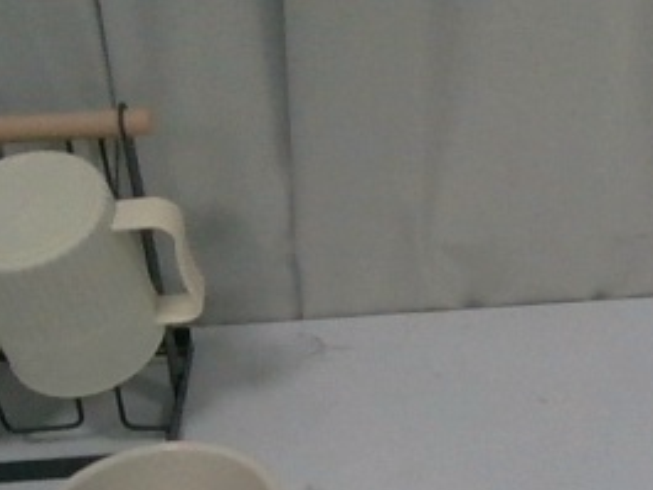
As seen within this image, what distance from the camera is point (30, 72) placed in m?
0.552

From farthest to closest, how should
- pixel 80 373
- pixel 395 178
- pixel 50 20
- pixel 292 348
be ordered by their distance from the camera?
pixel 292 348, pixel 395 178, pixel 50 20, pixel 80 373

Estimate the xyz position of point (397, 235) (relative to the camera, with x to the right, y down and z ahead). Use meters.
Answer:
(0.045, -0.006, 0.617)

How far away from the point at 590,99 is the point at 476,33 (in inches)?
3.17

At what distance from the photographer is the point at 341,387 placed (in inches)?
23.17

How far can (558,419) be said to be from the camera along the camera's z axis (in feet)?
1.784

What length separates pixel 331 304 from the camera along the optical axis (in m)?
0.655

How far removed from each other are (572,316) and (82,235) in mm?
342

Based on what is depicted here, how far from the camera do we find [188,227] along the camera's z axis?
0.614 meters

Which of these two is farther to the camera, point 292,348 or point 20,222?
point 292,348

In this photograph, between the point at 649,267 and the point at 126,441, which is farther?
the point at 649,267

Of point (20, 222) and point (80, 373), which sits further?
point (80, 373)

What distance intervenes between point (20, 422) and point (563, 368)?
1.048 ft

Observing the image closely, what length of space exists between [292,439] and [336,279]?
13.1cm

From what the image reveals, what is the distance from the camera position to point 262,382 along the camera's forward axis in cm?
60.1

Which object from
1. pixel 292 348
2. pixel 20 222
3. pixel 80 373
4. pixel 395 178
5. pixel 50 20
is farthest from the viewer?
pixel 292 348

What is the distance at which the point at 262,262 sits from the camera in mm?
632

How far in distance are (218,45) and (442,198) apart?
16.2cm

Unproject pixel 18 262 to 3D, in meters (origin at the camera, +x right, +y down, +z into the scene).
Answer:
(-0.131, 0.008, 0.435)

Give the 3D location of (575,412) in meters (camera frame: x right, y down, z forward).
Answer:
(0.143, 0.096, 0.550)

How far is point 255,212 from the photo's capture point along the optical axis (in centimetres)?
60.7

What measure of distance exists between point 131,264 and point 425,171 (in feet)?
0.645

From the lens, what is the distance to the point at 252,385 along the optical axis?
59.9 centimetres
